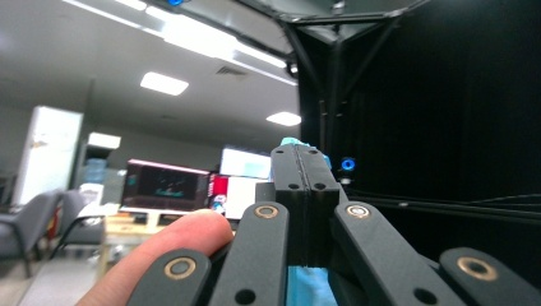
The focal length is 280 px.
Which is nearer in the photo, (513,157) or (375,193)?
(513,157)

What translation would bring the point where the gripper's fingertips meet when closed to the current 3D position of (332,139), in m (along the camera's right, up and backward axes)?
(0.372, 0.090, -1.584)

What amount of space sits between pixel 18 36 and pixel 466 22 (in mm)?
4686

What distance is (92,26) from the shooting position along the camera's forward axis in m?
3.230

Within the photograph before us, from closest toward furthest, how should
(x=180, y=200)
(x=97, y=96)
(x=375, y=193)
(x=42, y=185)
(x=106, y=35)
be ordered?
(x=375, y=193) → (x=180, y=200) → (x=106, y=35) → (x=42, y=185) → (x=97, y=96)

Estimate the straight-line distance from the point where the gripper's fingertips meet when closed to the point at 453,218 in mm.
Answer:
1252

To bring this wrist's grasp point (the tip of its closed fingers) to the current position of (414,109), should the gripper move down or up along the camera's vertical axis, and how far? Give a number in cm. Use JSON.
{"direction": "up", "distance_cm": 22.3}

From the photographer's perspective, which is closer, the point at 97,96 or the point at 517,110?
the point at 517,110

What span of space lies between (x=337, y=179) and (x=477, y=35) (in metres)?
0.946

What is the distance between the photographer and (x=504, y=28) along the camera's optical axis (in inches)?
42.00

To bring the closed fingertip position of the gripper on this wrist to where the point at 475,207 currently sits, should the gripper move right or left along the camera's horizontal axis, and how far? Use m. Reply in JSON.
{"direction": "right", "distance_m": 0.754}

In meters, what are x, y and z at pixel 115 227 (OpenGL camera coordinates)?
(-0.882, -0.426, -1.572)

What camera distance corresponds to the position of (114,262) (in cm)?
143.9

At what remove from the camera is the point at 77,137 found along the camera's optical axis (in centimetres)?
446.7

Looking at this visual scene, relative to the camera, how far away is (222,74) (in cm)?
422.5

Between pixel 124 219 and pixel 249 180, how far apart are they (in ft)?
3.133

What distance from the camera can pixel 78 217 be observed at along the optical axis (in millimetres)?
3296

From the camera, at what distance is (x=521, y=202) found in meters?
0.957

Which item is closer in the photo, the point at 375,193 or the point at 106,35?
the point at 375,193

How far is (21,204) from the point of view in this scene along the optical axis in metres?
4.005

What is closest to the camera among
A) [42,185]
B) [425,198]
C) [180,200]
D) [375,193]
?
[425,198]

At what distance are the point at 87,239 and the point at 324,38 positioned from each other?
347.1 cm

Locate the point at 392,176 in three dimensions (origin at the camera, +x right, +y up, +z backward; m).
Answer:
(0.621, -0.119, -1.402)

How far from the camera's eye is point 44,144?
13.837ft

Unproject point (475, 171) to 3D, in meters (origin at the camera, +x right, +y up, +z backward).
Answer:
(0.817, -0.073, -1.093)

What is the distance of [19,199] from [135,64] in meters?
2.602

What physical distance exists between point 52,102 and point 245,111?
368.9cm
